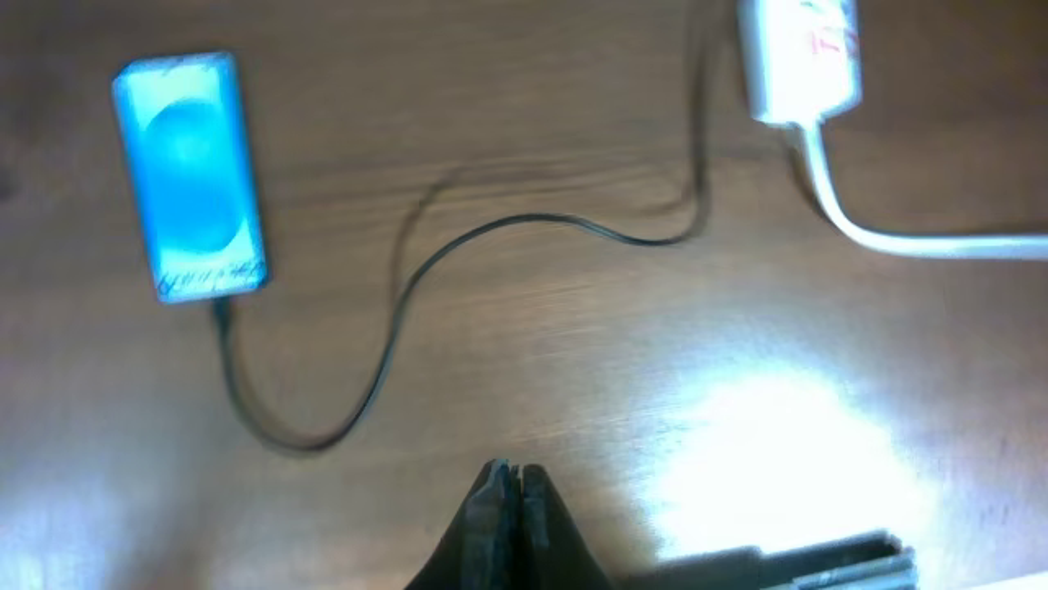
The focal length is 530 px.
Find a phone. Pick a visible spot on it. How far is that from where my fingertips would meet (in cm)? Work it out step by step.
Where the fingertips would meet: at (518, 488), depth ≈ 9.5 cm
Phone: at (176, 92), depth ≈ 36.3 cm
Forward = object depth − fingertip depth = 36.3 − 9.5 = 26.8 cm
Right of the fingertips ≈ -23.6 cm
Down from the fingertips ≈ -17.3 cm
Total distance = √(forward² + right² + down²) = √(26.8² + (-23.6)² + (-17.3)²) = 39.7 cm
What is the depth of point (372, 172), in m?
0.383
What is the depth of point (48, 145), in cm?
36.9
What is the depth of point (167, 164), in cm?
36.5
